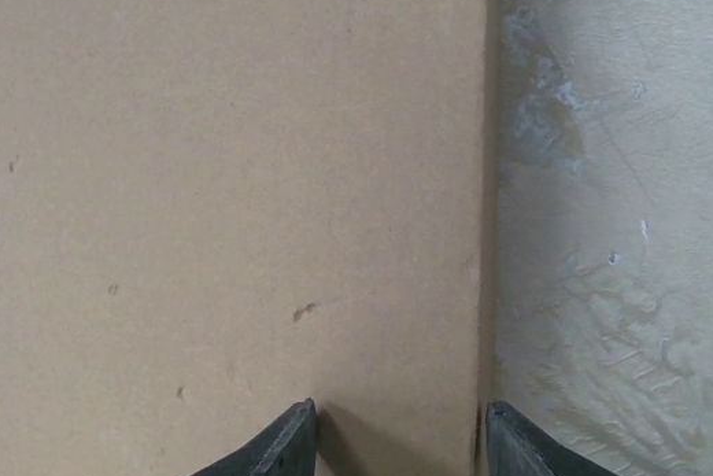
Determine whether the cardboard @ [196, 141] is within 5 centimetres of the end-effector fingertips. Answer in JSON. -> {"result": false}
